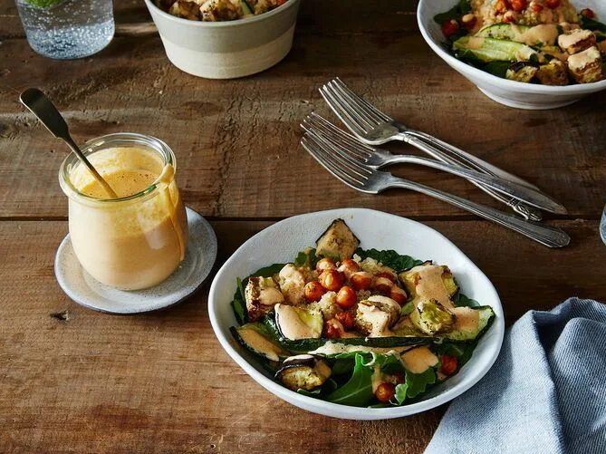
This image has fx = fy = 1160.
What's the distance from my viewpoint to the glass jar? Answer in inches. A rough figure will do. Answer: 31in
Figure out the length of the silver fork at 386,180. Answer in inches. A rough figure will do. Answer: 9in
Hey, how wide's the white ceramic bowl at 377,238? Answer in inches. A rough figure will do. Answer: 8in
